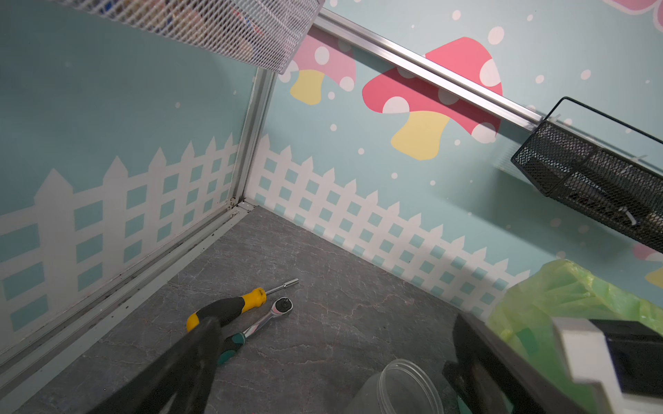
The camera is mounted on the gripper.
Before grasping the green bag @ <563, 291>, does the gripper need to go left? No
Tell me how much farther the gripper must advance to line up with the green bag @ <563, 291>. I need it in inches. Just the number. 5.2
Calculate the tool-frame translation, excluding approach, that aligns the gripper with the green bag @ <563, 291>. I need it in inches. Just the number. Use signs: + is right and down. [10.4, 4.7]
